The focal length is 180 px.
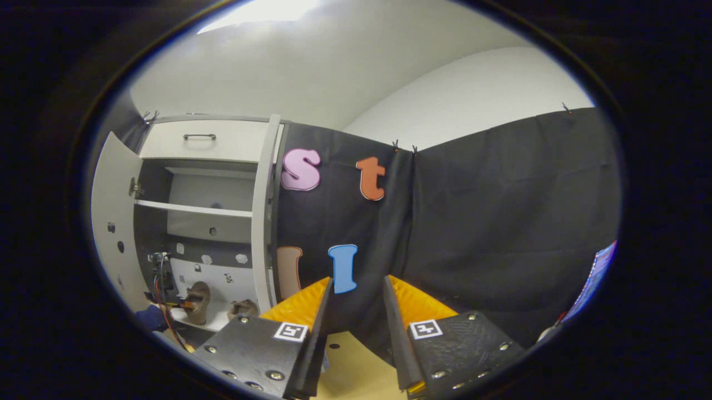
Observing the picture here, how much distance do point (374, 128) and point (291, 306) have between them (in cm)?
214.4

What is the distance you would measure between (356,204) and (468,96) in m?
1.319

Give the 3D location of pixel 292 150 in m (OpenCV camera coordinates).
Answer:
(-0.300, -0.280, 0.759)

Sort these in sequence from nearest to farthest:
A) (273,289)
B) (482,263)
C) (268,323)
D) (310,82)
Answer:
(268,323)
(273,289)
(482,263)
(310,82)

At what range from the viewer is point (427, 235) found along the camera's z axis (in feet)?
2.920

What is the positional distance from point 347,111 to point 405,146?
1.563 meters

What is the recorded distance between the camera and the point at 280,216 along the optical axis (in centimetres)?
69.9

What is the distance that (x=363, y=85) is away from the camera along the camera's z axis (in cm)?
172.2

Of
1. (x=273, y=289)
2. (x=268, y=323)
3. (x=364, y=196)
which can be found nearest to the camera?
(x=268, y=323)

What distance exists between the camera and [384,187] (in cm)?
96.4

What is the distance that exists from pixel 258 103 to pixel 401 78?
1883 mm

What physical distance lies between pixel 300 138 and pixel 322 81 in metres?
1.522

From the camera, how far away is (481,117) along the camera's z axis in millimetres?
882

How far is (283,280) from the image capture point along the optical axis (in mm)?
675

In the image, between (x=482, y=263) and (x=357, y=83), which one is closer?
(x=482, y=263)

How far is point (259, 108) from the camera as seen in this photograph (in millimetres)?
1922

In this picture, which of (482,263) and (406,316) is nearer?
(406,316)

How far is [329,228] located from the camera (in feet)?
2.614

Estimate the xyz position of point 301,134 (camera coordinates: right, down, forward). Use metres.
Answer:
(-0.282, -0.401, 0.811)

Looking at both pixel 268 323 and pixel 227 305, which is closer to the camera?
pixel 268 323

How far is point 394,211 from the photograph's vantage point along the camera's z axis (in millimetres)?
952

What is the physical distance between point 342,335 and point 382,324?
269 millimetres

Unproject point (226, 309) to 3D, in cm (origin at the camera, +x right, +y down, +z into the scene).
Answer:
(-55.1, 50.6, 47.5)
